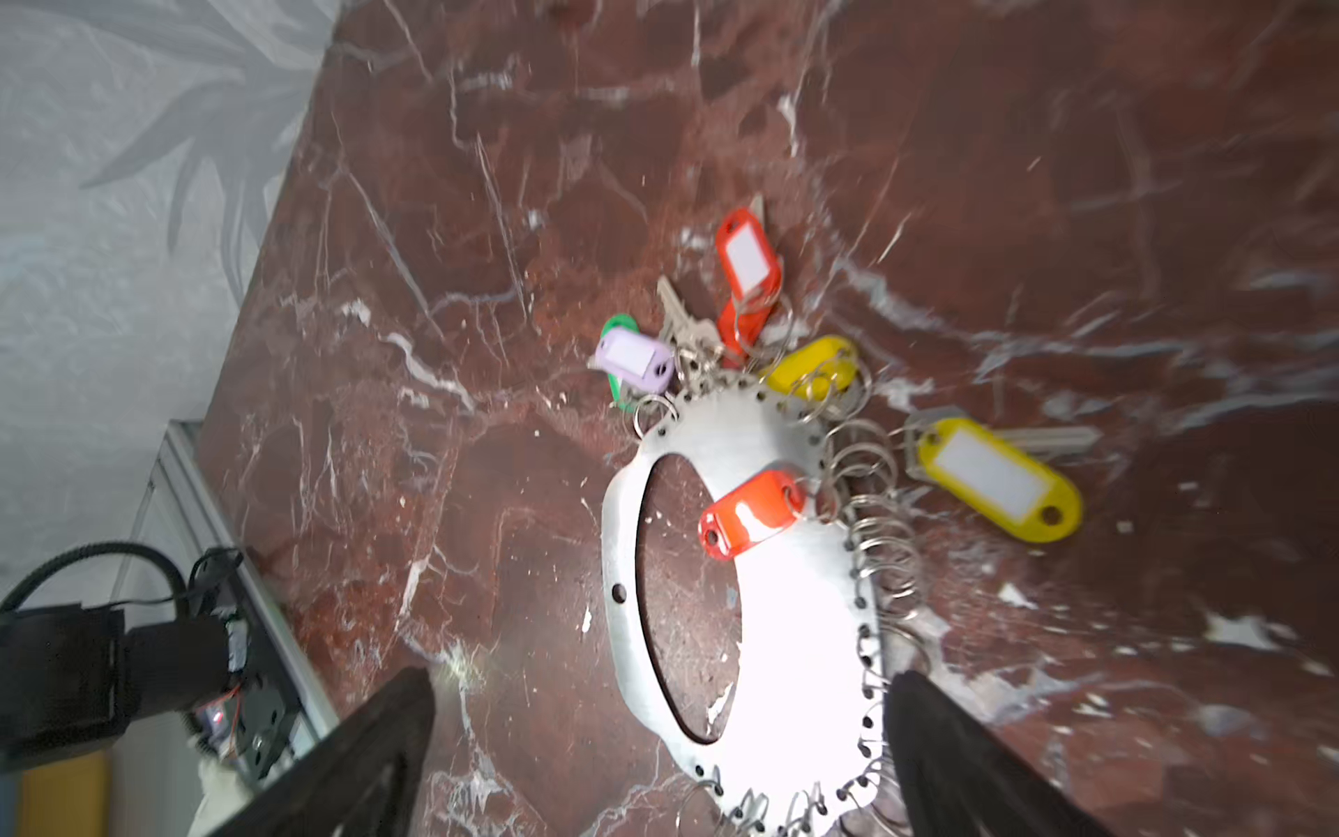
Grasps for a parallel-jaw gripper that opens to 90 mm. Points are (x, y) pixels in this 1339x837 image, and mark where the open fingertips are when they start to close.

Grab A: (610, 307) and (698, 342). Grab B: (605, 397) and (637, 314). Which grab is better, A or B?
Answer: B

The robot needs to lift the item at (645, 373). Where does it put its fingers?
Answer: [[575, 345], [708, 380]]

